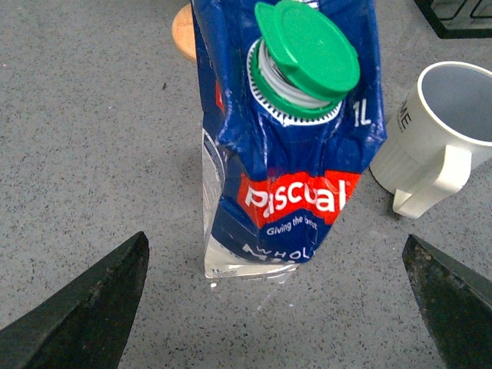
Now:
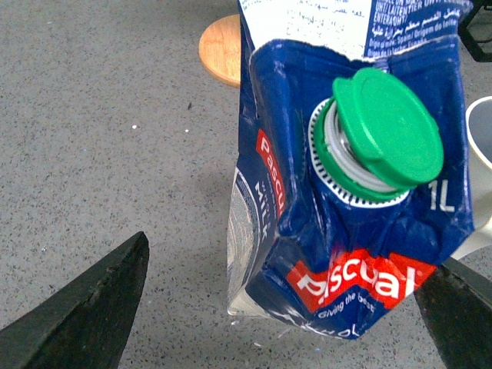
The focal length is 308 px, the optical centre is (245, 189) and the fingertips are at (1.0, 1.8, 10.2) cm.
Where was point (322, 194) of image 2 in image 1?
[258, 113]
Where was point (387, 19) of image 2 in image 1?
out of view
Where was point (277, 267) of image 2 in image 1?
[230, 193]
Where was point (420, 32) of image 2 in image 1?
out of view
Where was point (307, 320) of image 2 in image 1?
[259, 239]
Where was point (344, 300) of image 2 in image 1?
[291, 221]
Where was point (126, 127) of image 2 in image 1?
[102, 108]
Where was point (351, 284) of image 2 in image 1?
[297, 207]
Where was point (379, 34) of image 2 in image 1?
out of view
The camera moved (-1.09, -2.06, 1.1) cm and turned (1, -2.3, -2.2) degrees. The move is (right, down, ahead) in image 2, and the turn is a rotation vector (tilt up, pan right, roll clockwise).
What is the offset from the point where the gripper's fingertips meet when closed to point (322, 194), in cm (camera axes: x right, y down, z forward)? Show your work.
Match in image 1: (258, 113)
Lens distortion: small
Without the rotation = (258, 113) rotated by (-1, 2.3, 2.2) degrees = (273, 119)
Parallax in y = 119 − 194 = -75 px
Pixels from centre = 119 − 189 = -70 px
Depth = (focal length × move down − pixels from centre × move ahead) ÷ parallax = (308 × (-2.06) − (-70) × 1.1) ÷ (-75) = (-634.48 − (-77)) ÷ (-75) = -557.48 ÷ (-75) = 7.4 cm
Right of the camera = (x − centre x) × depth ÷ focal length = (322 − 245) × 7.4 ÷ 308 = 1.9 cm
Down from the camera = (y − centre y) × depth ÷ focal length = (194 − 189) × 7.4 ÷ 308 = 0.1 cm
Offset = (right, down, depth) − fingertips = (1.9, 0.1, 7.4) − (1.0, 1.8, 10.2) = (0.9, -1.7, -2.8) cm
Between the fingers? no
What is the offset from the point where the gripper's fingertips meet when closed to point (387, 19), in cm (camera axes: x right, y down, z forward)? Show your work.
Match in image 1: out of view, so can't triangulate
Depth by eye ≈ 8.5 cm
Right of the camera = (x − centre x) × depth ÷ focal length = (387 − 245) × 8.5 ÷ 308 = 3.9 cm
Down from the camera = (y − centre y) × depth ÷ focal length = (19 − 189) × 8.5 ÷ 308 = -4.7 cm
Offset = (right, down, depth) − fingertips = (3.9, -4.7, 8.5) − (1.0, 1.8, 10.2) = (2.9, -6.5, -1.7) cm
Between the fingers? no
